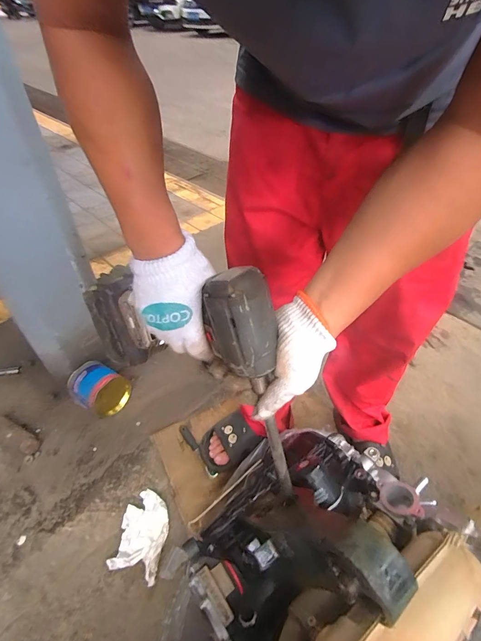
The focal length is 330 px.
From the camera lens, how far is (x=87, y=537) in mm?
737

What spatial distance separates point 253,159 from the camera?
0.484 m

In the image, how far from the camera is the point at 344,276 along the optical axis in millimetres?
341

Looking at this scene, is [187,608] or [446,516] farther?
[187,608]

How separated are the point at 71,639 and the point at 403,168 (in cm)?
94.1

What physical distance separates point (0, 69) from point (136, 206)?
46.4 cm

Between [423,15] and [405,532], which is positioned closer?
[423,15]

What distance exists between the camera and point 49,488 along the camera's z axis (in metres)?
0.791

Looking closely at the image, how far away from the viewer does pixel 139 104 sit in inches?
13.76

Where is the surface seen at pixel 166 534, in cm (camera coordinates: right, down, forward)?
(-16.1, 46.8, 73.3)

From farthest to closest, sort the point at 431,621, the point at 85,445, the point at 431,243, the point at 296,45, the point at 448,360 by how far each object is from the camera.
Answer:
the point at 448,360, the point at 85,445, the point at 431,621, the point at 431,243, the point at 296,45

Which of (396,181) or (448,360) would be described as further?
(448,360)

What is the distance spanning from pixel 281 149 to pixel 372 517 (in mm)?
567

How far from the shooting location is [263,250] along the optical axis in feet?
1.856

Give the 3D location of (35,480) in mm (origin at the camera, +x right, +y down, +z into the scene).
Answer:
(-489, 383, 803)

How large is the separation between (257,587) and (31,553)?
0.520 m

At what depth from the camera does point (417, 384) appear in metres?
1.017

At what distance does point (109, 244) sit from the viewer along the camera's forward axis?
1686 mm

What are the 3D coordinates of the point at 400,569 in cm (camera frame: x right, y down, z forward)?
(14.0, 21.7, 29.0)

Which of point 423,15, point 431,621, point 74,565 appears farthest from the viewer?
point 74,565

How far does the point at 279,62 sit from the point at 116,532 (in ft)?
2.921

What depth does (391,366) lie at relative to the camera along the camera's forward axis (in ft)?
2.188

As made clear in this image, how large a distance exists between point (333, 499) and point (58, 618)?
0.597 m
